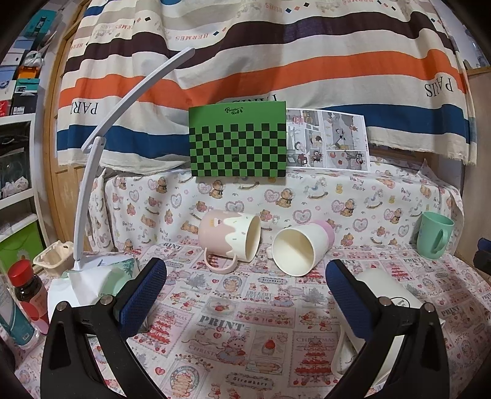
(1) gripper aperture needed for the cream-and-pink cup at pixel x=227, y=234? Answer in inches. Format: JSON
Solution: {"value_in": 4}
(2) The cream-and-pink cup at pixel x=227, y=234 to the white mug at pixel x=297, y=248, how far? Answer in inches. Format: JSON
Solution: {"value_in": 5}
